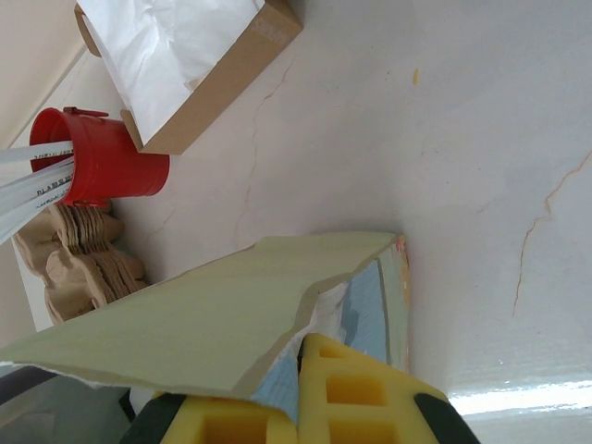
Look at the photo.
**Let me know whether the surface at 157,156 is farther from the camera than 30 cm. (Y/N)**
Y

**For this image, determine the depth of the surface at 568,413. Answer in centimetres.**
25.4 cm, roughly.

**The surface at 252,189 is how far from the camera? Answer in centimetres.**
38.4 cm, roughly.

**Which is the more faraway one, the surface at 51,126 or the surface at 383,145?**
That's the surface at 51,126.

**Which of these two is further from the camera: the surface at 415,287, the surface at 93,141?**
The surface at 93,141, by depth.

